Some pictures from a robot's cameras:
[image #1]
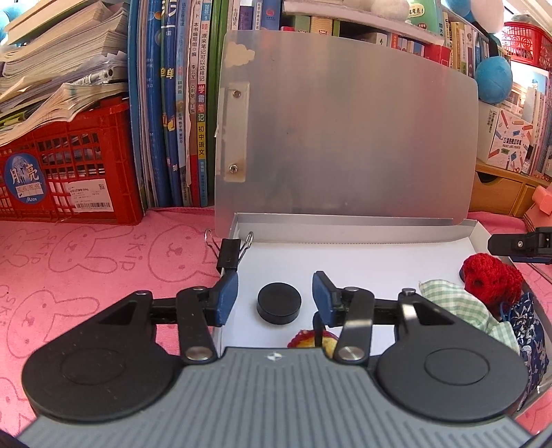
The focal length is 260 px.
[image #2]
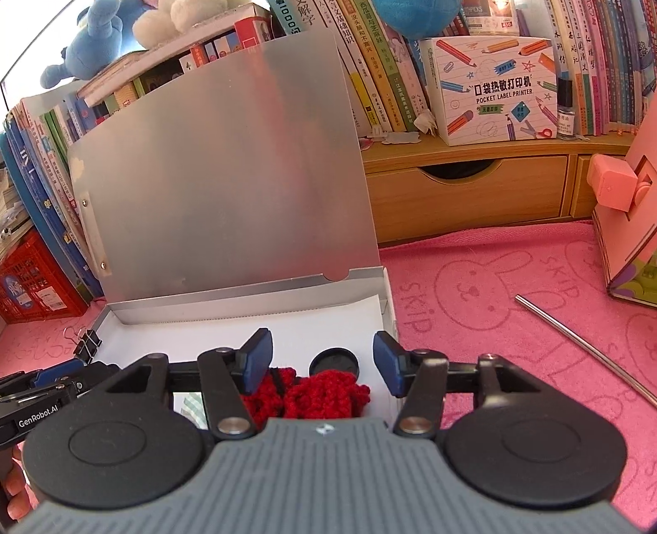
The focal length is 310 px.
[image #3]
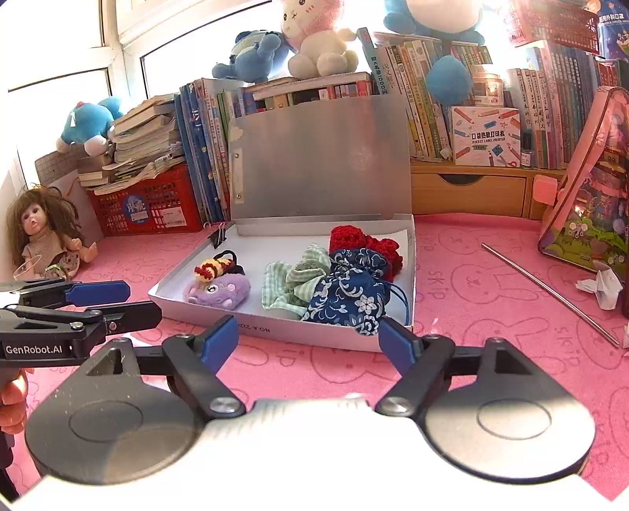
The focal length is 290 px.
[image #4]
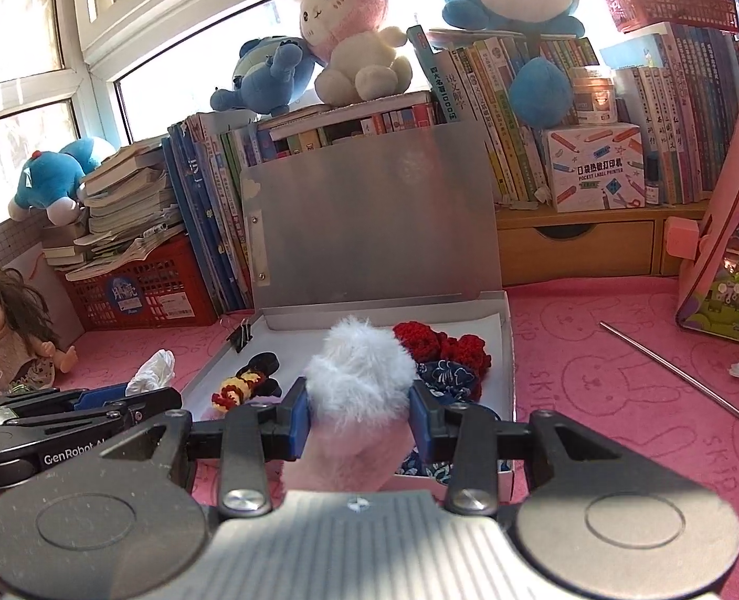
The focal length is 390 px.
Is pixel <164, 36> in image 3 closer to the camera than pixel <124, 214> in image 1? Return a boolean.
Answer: False
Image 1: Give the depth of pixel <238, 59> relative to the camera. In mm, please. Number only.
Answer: 218
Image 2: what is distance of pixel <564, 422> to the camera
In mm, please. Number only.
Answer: 47
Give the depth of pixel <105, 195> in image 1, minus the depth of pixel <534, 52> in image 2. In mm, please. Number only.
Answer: 76
